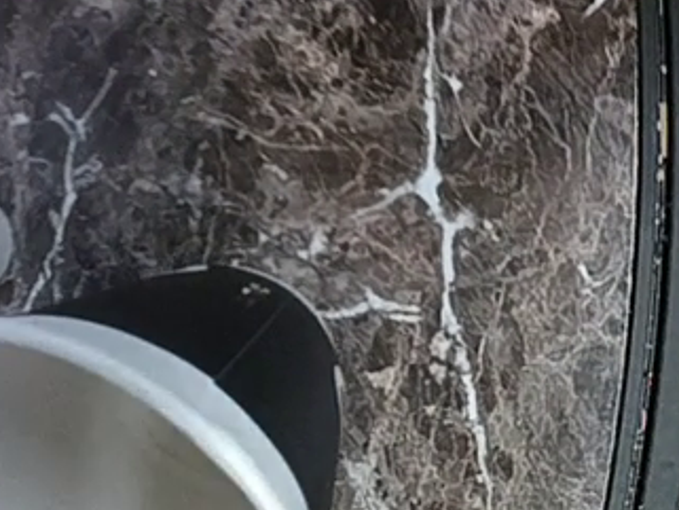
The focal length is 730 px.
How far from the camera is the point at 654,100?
1.186 feet

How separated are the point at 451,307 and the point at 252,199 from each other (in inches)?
4.89

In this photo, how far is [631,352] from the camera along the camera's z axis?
354 mm

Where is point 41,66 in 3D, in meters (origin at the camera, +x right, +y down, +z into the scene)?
(-0.196, -0.122, 0.439)

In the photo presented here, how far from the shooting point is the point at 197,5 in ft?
1.374

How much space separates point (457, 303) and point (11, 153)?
296 mm

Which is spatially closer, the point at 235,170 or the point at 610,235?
the point at 610,235

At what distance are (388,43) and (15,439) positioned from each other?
1.025ft

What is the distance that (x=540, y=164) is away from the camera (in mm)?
372

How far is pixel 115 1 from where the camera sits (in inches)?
17.01

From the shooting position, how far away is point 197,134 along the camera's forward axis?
0.411 metres

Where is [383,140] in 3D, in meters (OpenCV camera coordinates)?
(0.024, -0.061, 0.389)

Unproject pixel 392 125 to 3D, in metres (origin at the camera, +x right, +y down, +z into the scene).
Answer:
(0.029, -0.070, 0.389)

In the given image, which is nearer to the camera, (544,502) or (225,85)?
(544,502)

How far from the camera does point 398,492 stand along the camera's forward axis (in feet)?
1.221

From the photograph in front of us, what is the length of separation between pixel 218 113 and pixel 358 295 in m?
0.132

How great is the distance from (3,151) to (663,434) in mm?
431

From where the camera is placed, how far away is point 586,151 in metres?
0.367

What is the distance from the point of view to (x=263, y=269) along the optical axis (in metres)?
0.396
